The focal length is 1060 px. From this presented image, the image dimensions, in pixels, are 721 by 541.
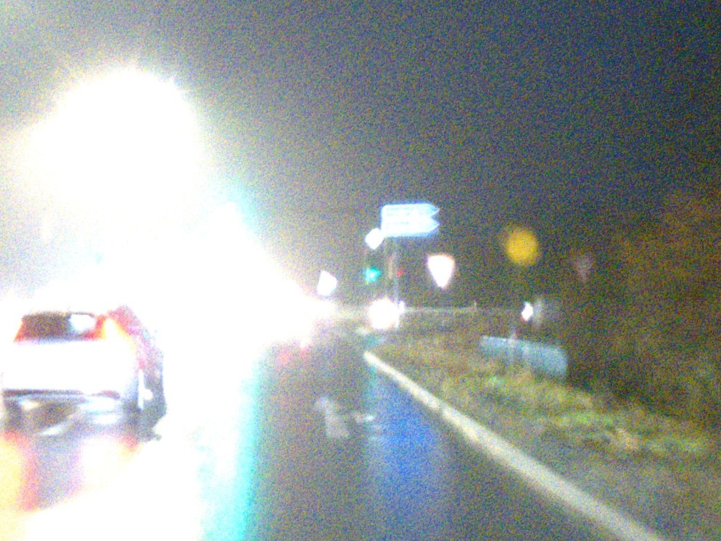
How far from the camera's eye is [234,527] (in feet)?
23.8

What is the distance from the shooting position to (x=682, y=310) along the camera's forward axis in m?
15.0

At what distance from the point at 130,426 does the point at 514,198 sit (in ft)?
124

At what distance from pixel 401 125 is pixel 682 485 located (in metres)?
41.7

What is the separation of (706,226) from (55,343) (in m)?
8.25

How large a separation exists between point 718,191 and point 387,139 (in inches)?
1384

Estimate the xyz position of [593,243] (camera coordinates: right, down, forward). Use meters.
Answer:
(9.35, -1.03, 42.96)

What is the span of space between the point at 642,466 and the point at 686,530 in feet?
6.22

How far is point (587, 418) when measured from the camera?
11.8 m

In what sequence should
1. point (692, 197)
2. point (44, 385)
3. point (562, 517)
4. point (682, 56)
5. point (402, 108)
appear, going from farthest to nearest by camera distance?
point (402, 108)
point (682, 56)
point (692, 197)
point (44, 385)
point (562, 517)

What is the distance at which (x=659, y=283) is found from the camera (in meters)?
15.1

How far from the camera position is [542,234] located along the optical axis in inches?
753

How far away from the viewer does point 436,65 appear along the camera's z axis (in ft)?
158

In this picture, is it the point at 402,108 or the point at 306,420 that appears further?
the point at 402,108

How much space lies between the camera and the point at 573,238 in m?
36.9

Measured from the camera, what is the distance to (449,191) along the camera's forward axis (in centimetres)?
4873

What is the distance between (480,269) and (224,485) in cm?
4082

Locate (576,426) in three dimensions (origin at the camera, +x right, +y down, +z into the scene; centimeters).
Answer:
(228, 156, 1118)

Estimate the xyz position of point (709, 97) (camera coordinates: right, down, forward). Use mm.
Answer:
(10543, -4967, 32481)

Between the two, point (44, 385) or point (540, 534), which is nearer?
point (540, 534)

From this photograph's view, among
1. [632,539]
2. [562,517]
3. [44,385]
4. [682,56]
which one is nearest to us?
[632,539]

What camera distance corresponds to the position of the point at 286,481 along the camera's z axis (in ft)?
29.5
